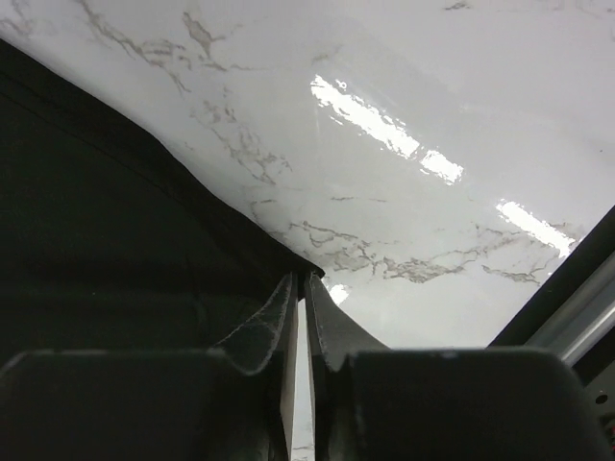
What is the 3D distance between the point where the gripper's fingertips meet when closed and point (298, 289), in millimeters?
7

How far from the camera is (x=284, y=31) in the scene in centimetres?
11.9

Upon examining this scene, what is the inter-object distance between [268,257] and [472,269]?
8.7 cm

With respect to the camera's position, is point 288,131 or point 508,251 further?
point 508,251

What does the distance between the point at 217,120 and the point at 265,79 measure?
0.021m

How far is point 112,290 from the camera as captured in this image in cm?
14.4

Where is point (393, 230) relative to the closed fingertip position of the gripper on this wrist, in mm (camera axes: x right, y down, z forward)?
(37, -21, 1)

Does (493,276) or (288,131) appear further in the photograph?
(493,276)

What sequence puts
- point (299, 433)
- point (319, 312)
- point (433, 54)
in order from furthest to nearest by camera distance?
point (299, 433) → point (433, 54) → point (319, 312)

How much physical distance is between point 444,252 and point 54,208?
14.9 cm

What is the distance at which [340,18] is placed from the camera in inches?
4.69

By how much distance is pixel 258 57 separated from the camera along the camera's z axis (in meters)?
0.121

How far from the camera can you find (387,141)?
0.446 ft

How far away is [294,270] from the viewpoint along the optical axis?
0.153 m

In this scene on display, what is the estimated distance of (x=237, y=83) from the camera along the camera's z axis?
0.124 m

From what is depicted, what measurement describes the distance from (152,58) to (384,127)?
8.1 cm

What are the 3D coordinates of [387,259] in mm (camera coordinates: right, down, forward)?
(34, 12, 155)

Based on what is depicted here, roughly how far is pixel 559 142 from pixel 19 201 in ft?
0.647

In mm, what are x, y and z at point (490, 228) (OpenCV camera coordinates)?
(76, -1, 153)

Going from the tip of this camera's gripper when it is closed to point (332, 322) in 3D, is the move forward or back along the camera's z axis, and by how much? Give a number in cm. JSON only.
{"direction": "back", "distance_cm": 5.4}

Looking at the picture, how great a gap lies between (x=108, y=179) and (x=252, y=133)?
0.171 ft

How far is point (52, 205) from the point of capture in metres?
0.130

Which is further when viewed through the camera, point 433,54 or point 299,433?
point 299,433

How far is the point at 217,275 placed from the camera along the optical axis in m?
0.149

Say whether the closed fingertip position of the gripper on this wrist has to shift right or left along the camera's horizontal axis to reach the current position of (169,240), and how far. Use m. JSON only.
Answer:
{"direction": "left", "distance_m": 0.049}

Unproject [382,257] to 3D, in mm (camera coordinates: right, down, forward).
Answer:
(32, 11, 154)

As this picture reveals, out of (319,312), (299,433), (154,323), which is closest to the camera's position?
(319,312)
